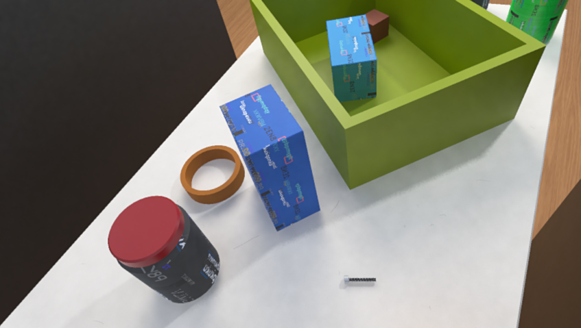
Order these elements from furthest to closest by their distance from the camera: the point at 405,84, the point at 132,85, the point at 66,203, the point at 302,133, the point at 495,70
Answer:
the point at 132,85 → the point at 66,203 → the point at 405,84 → the point at 495,70 → the point at 302,133

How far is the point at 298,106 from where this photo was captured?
0.60 m

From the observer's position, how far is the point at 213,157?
55.5cm

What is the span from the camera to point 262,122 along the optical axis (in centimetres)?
36.6

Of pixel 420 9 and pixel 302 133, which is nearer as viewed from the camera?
pixel 302 133

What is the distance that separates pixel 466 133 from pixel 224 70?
2.756ft

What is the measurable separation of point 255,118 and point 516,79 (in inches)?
12.93

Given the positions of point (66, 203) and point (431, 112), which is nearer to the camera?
point (431, 112)

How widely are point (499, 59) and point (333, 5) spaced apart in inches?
14.48

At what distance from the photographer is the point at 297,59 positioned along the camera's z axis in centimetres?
48.2

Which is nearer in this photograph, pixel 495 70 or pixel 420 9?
pixel 495 70

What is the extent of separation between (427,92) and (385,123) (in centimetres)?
5.8

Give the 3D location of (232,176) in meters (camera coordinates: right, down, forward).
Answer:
(-0.082, 0.017, 0.500)

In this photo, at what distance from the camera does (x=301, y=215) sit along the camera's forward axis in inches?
17.95

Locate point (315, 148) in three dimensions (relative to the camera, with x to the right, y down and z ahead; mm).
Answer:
(38, -23, 535)

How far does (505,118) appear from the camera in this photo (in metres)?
0.49

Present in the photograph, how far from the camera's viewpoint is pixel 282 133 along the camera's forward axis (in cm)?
35.1

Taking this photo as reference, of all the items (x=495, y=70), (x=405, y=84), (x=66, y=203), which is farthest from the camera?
(x=66, y=203)

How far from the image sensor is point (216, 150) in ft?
1.78

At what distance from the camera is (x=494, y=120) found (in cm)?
48.8

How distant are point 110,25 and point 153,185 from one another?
1.441ft

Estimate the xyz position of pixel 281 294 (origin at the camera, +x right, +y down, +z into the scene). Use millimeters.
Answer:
(-10, 151, 408)

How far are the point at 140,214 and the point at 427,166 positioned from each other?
1.190 feet
